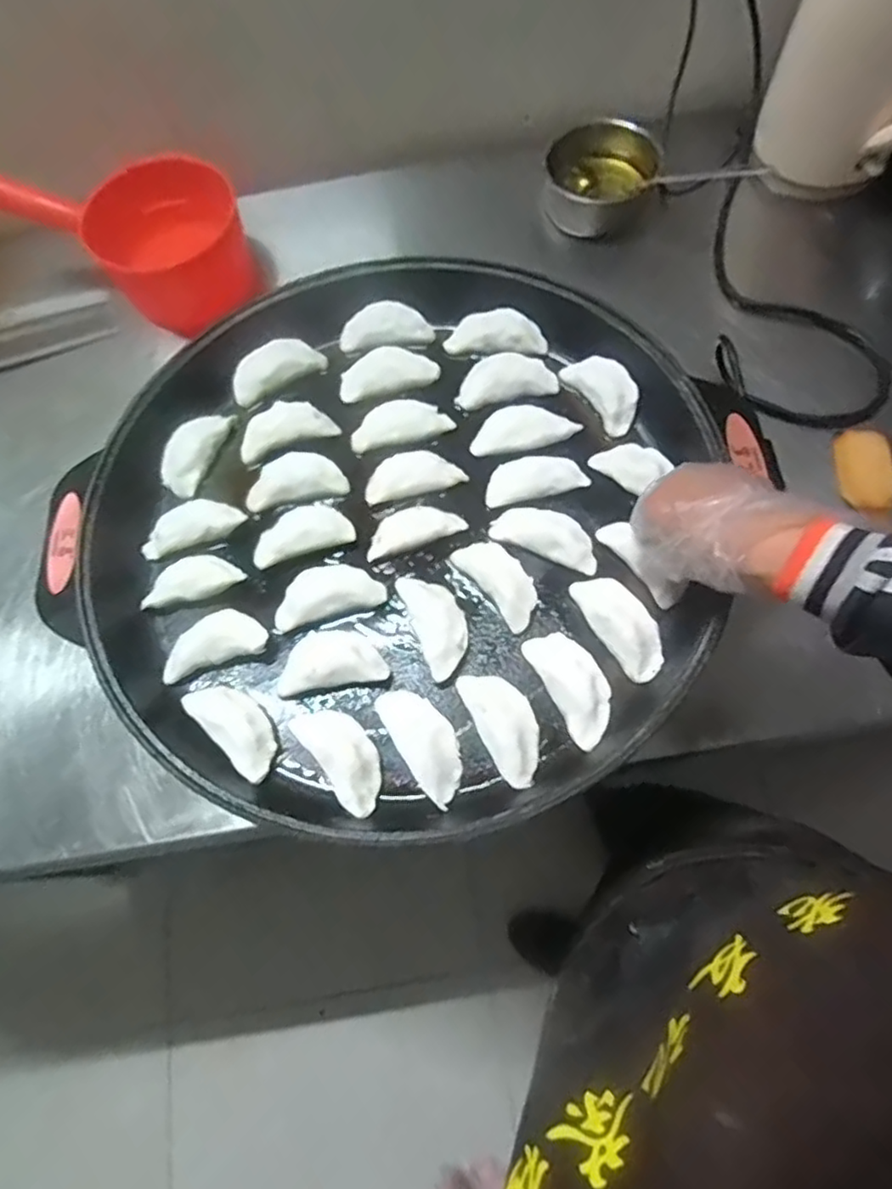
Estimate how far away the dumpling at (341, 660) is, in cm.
53.8
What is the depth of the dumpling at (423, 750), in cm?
50.9
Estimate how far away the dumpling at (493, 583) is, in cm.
55.8
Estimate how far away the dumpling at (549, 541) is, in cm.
57.1
